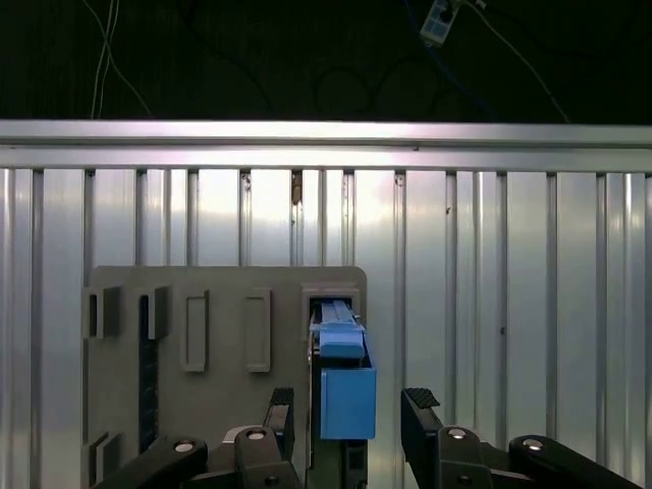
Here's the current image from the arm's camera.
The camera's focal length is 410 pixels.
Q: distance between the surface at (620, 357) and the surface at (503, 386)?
Just about 9.6 cm.

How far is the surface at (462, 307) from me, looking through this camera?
Its depth is about 31.4 cm.

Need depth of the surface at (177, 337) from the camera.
30.0 cm or so.

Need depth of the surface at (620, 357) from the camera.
About 31.6 cm.

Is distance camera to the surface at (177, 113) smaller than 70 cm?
No.

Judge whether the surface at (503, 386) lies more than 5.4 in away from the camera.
Yes.

